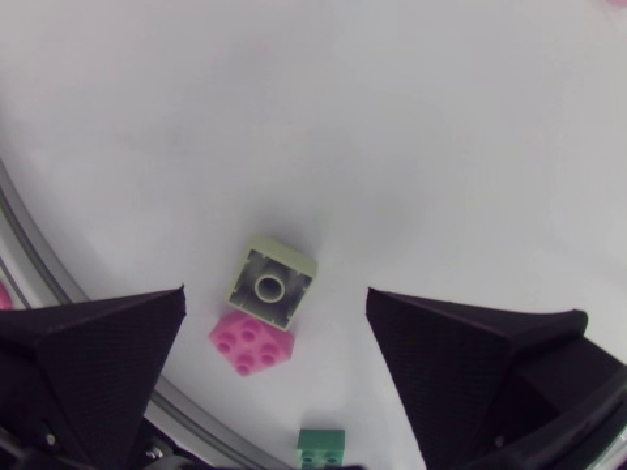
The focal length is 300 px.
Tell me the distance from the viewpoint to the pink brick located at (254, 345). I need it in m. 0.138m
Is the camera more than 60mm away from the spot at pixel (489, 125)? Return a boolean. true
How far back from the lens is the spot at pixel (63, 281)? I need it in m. 0.154m
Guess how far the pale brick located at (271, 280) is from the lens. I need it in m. 0.133m
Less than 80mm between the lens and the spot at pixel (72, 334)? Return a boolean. true
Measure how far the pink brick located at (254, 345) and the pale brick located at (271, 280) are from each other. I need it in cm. 3.6cm
